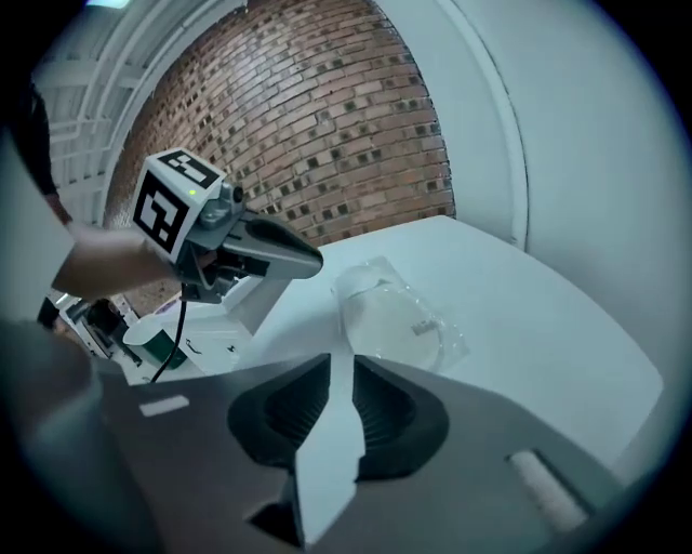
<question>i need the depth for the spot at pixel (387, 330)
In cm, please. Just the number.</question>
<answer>22.8</answer>
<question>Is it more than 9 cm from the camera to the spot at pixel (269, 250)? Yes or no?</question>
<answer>Yes.</answer>
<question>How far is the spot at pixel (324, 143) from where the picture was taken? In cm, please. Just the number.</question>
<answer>59.3</answer>
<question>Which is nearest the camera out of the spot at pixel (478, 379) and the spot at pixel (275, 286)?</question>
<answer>spot at pixel (478, 379)</answer>
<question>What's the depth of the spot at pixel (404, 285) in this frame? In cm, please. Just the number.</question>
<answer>30.9</answer>
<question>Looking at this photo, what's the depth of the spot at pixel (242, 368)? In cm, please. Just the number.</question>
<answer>23.7</answer>
